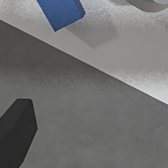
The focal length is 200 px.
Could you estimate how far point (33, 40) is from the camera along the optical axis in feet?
0.957

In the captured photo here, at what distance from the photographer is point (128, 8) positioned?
0.841ft

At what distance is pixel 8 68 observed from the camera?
0.316 m

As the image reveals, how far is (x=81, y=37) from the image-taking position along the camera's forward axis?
28.0cm

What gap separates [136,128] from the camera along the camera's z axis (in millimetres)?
349

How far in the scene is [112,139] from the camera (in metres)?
0.365

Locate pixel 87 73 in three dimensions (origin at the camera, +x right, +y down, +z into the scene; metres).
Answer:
(0.007, -0.016, 0.308)

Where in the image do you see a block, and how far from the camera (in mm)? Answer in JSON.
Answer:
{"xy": [59, 2], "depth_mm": 221}

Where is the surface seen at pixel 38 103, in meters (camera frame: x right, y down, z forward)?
(-0.076, 0.032, 0.341)

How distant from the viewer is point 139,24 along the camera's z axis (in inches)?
10.40

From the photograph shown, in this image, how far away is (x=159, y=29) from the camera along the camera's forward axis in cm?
26.5
